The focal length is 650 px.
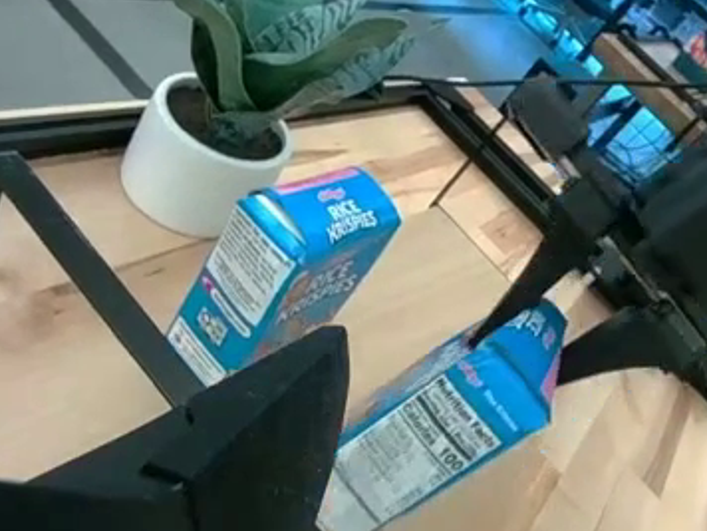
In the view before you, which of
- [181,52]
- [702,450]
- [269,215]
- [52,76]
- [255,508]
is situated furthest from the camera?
[181,52]

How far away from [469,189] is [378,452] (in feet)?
1.641

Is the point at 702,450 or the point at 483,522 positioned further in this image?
the point at 702,450

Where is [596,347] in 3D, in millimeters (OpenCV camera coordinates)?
(108, 36, 274)

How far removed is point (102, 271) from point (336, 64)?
209 millimetres

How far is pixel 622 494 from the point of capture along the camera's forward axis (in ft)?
1.711

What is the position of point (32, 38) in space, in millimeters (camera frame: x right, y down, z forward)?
(-884, -638, 1953)

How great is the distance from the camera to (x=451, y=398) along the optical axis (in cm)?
25.8

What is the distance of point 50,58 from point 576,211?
199.3 centimetres

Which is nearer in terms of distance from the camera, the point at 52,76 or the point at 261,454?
the point at 261,454

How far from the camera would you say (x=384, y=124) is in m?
0.746

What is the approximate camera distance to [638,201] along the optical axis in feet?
0.799

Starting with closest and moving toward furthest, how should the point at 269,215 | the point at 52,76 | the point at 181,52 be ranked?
the point at 269,215 < the point at 52,76 < the point at 181,52

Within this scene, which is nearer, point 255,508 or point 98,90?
point 255,508

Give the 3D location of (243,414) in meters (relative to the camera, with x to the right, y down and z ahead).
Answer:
(-0.012, 0.017, 0.076)

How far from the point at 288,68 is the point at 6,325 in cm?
20.2

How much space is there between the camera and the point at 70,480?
0.217 ft

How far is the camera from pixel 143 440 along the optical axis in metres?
0.073

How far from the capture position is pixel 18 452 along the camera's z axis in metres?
0.293

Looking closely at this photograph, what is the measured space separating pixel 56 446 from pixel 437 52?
3.287 metres

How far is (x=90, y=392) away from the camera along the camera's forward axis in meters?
0.339

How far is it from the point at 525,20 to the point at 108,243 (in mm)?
4381

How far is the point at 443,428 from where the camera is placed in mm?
263
